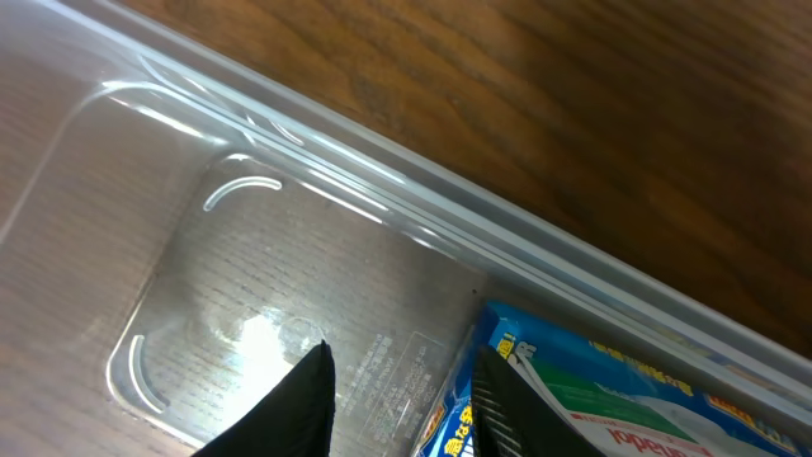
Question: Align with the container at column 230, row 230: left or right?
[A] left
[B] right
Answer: [A] left

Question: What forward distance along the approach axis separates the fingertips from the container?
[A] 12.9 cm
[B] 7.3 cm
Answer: [B] 7.3 cm

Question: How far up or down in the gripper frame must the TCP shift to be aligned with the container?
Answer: Up 0.3 cm.

